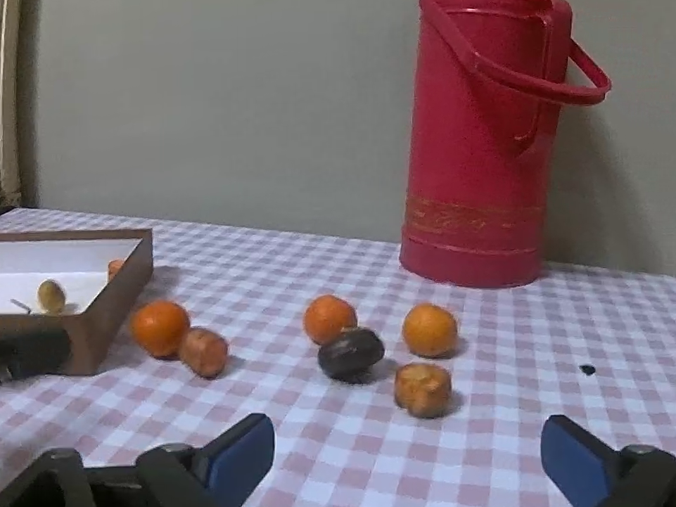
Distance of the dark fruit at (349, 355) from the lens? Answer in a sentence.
From the lens, the dark fruit at (349, 355) is about 31.4 centimeters away.
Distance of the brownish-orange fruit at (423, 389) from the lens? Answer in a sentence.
From the lens, the brownish-orange fruit at (423, 389) is about 28.9 centimeters away.
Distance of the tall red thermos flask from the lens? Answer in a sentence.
From the lens, the tall red thermos flask is about 45.7 centimeters away.
